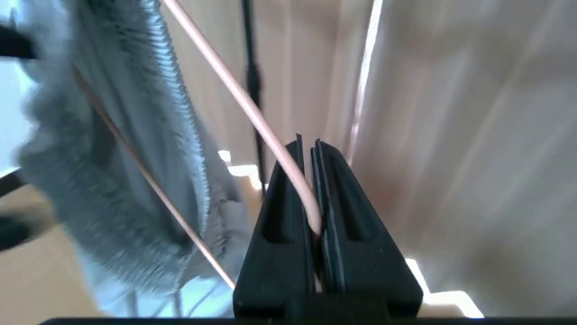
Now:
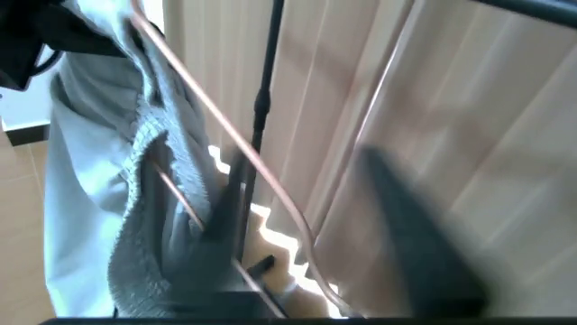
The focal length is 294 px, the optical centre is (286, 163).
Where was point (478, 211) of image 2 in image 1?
[512, 127]
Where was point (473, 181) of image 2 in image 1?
[503, 97]
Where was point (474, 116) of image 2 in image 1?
[495, 23]
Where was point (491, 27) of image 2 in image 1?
out of view
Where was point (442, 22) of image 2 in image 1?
out of view
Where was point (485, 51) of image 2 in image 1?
out of view
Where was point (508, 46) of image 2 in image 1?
out of view
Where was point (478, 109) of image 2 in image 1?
[498, 14]
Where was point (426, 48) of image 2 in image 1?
out of view
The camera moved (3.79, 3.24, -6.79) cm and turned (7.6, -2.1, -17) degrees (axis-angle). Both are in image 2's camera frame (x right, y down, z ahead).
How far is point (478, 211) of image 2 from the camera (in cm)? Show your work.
In image 1: (512, 127)
Lens distortion: small
Without the rotation = (512, 127) rotated by (-7.6, 2.1, 17) degrees = (526, 237)
Shift in x = 526 − 478 = 48 px
Pixels from centre = 526 − 286 = 240 px
Depth = (focal length × move right − pixels from centre × move ahead) ÷ shift = (294 × 3.79 − 240 × (-6.79)) ÷ 48 = (1114.26 − (-1629.6)) ÷ 48 = 2743.86 ÷ 48 = 57.2 cm
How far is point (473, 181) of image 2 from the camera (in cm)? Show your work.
In image 1: (503, 97)
Lens distortion: small
Without the rotation = (503, 97) rotated by (-7.6, 2.1, 17) degrees = (523, 204)
Shift in x = 523 − 473 = 50 px
Pixels from centre = 523 − 286 = 237 px
Depth = (focal length × move right − pixels from centre × move ahead) ÷ shift = (294 × 3.79 − 237 × (-6.79)) ÷ 50 = (1114.26 − (-1609.23)) ÷ 50 = 2723.49 ÷ 50 = 54.5 cm
